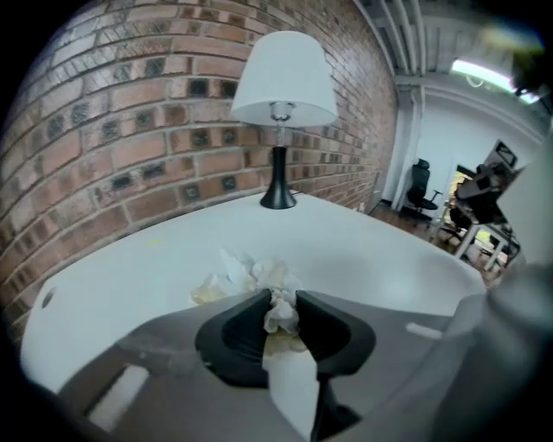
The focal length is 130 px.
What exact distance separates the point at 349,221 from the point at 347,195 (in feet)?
2.634

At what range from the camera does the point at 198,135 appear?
22.8 centimetres

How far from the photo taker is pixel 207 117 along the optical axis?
0.222 m

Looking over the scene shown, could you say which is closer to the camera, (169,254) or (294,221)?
(169,254)

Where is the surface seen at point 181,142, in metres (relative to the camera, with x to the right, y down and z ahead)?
(-0.211, -0.179, 0.213)

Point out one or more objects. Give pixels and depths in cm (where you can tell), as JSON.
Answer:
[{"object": "crumpled white tissue", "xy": [250, 281]}, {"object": "brick wall", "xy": [130, 104]}, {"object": "white shade", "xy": [283, 113], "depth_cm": 20.3}]

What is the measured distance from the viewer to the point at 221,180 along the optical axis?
31.2 centimetres

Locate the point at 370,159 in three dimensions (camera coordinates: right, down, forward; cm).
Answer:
(86.7, -63.7, 103.5)

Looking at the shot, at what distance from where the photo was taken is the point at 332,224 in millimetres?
246

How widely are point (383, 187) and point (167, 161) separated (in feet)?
10.328

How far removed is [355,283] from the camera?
131 mm

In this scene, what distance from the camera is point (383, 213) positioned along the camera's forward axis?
2.073 metres

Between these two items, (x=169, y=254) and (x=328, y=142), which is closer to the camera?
(x=169, y=254)

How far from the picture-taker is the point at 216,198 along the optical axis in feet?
1.054

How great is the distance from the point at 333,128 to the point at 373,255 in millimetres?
625

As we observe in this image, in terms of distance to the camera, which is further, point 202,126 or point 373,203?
point 373,203

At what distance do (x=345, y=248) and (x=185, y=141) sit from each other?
1.225 ft

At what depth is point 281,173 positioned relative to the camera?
29.1cm
